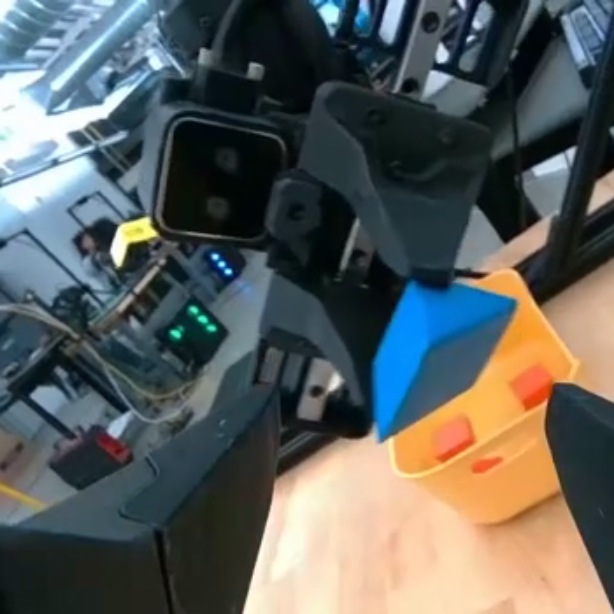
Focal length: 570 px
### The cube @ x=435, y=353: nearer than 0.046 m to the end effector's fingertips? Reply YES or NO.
YES

